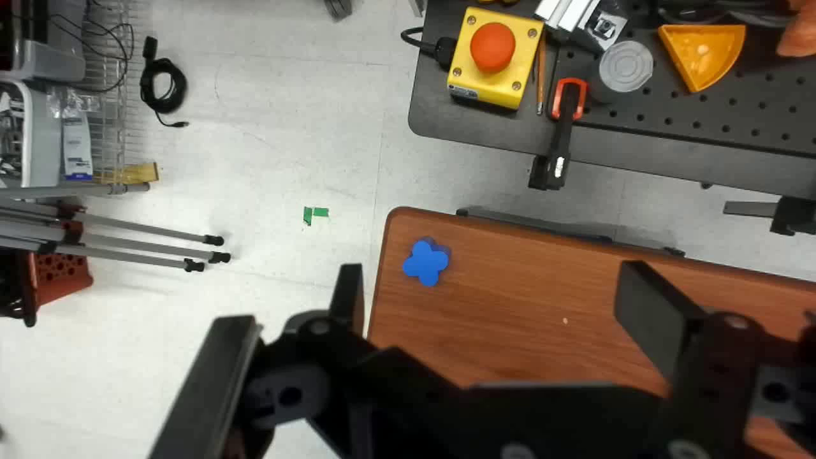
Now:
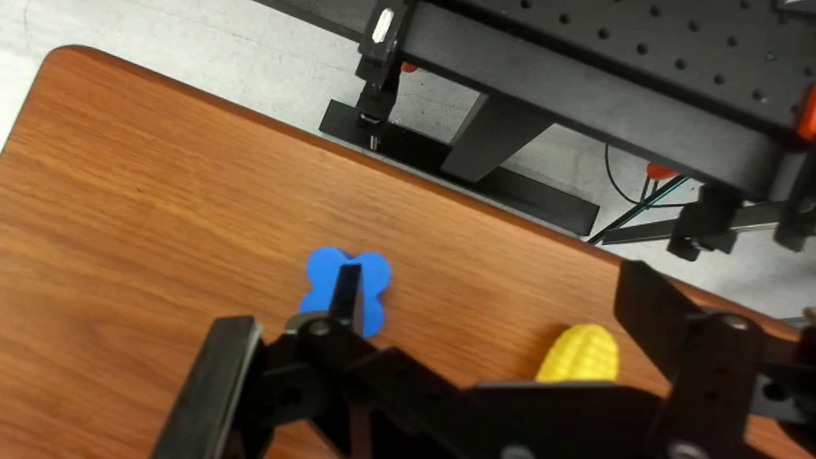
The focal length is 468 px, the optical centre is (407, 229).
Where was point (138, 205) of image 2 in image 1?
[450, 285]
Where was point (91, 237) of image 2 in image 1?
[431, 303]
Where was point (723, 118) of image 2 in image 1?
[793, 157]
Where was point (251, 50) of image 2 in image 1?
[383, 73]
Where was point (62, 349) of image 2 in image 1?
[429, 356]
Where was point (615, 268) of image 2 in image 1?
[720, 278]
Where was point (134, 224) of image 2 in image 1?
[450, 294]
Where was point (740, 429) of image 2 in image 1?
on the gripper
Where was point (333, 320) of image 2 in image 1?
on the gripper
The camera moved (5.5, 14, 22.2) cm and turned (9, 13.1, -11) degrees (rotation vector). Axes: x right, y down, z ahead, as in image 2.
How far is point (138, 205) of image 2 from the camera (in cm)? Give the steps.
Match in image 1: (450, 285)
Lens distortion: small
Corrected for the turn = (450, 285) rotated by (-9, -13.1, 11) degrees = (323, 359)
Shift in x = 323 - 138 = 185 px
Pixels from centre = 323 - 407 = -84 px
Depth = (focal length * move right - pixels from centre * move ahead) / shift = (468 * 5.5 - (-84) * 22.2) / 185 = (2574 - (-1864.8)) / 185 = 4438.8 / 185 = 24.0 cm
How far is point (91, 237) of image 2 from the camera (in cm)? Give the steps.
Match in image 1: (431, 303)
Lens distortion: small
Corrected for the turn = (431, 303) rotated by (-9, -13.1, 11) degrees = (299, 376)
Shift in x = 299 - 91 = 208 px
Pixels from centre = 299 - 407 = -108 px
Depth = (focal length * move right - pixels from centre * move ahead) / shift = (468 * 5.5 - (-108) * 22.2) / 208 = (2574 - (-2397.6)) / 208 = 4971.6 / 208 = 23.9 cm
